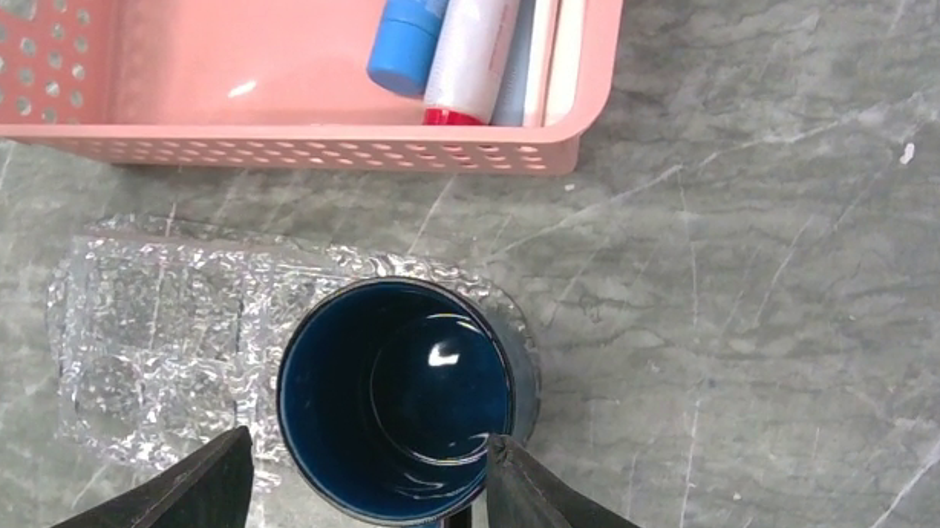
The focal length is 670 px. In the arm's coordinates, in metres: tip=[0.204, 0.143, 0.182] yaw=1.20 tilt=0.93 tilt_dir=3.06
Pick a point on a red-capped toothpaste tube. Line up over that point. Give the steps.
Red-capped toothpaste tube: at (470, 58)
Going straight down, the gripper lands at: (504, 406)
Error right in the image ≈ -0.010 m
Error up in the image ≈ 0.149 m
Image right, in the arm's axes = (cos(yaw), sin(yaw)) = (cos(1.20), sin(1.20)) = (0.362, 0.932)
Image up, in the arm's axes = (-sin(yaw), cos(yaw)) = (-0.932, 0.362)
Move = error right × image right + error up × image up = -0.010 × (0.362, 0.932) + 0.149 × (-0.932, 0.362) = (-0.142, 0.045) m
Goal = tip + move = (0.204, 0.143) + (-0.142, 0.045) = (0.062, 0.188) m
Length of the move = √((-0.142)² + 0.045²) = 0.149 m
Already lined up (within 0.02 m)? 0.149 ≥ 0.02, so no
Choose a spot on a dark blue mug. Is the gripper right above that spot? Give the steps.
Dark blue mug: at (407, 372)
Going straight down, the gripper lands at: (504, 406)
Error right in the image ≈ -0.045 m
Error up in the image ≈ 0.015 m
Image right, in the arm's axes = (cos(yaw), sin(yaw)) = (cos(1.20), sin(1.20)) = (0.362, 0.932)
Image up, in the arm's axes = (-sin(yaw), cos(yaw)) = (-0.932, 0.362)
Move = error right × image right + error up × image up = -0.045 × (0.362, 0.932) + 0.015 × (-0.932, 0.362) = (-0.030, -0.037) m
Goal = tip + move = (0.204, 0.143) + (-0.030, -0.037) = (0.174, 0.106) m
Length of the move = √((-0.030)² + (-0.037)²) = 0.048 m
Lined up (within 0.02 m)? 0.048 ≥ 0.02, so no
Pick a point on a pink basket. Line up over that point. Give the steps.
Pink basket: at (104, 80)
Going straight down, the gripper lands at: (504, 406)
Error right in the image ≈ -0.228 m
Error up in the image ≈ 0.180 m
Image right, in the arm's axes = (cos(yaw), sin(yaw)) = (cos(1.20), sin(1.20)) = (0.362, 0.932)
Image up, in the arm's axes = (-sin(yaw), cos(yaw)) = (-0.932, 0.362)
Move = error right × image right + error up × image up = -0.228 × (0.362, 0.932) + 0.180 × (-0.932, 0.362) = (-0.250, -0.147) m
Goal = tip + move = (0.204, 0.143) + (-0.250, -0.147) = (-0.046, -0.004) m
Length of the move = √((-0.250)² + (-0.147)²) = 0.290 m
Already lined up (within 0.02 m)? 0.290 ≥ 0.02, so no
